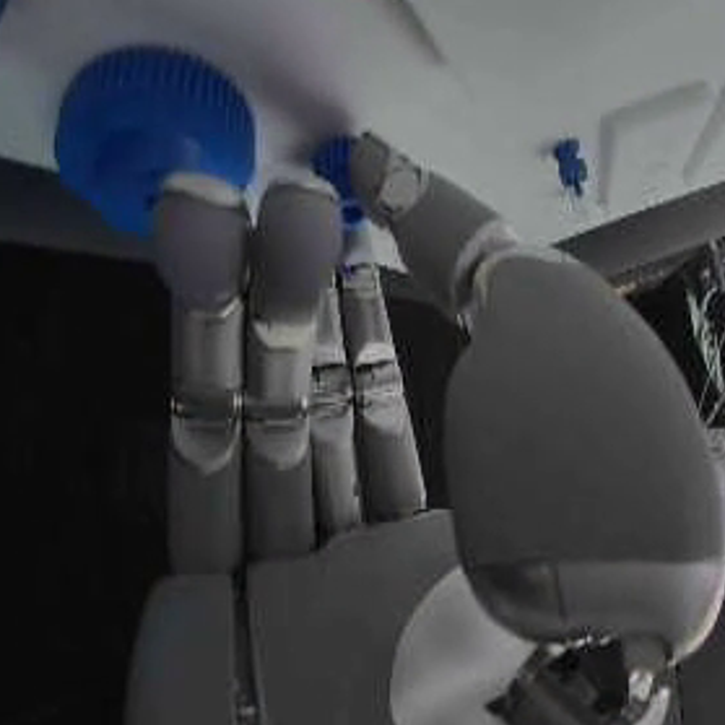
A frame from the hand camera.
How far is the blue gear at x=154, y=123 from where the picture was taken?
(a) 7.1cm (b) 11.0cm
(a) 7.1cm

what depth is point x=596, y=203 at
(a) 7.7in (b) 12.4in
(a) 7.7in

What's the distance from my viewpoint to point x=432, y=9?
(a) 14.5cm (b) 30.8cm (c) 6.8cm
(c) 6.8cm

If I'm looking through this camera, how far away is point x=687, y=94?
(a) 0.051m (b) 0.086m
(b) 0.086m

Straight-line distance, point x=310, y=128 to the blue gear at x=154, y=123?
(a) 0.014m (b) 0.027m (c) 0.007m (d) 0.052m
(d) 0.052m

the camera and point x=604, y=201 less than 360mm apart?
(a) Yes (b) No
(a) Yes

